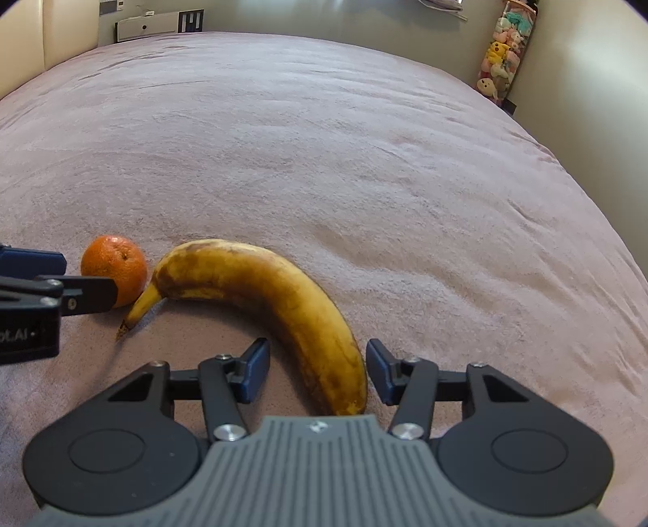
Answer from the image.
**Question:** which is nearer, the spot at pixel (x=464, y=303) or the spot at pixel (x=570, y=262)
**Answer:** the spot at pixel (x=464, y=303)

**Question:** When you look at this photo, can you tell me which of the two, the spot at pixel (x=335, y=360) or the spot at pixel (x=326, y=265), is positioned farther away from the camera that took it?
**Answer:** the spot at pixel (x=326, y=265)

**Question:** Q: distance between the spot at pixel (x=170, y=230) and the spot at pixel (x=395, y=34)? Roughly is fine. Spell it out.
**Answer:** two hundred twenty-three centimetres

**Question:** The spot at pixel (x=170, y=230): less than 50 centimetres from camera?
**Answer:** yes

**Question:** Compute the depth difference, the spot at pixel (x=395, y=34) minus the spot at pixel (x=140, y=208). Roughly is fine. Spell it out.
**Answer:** one hundred thirty-six centimetres

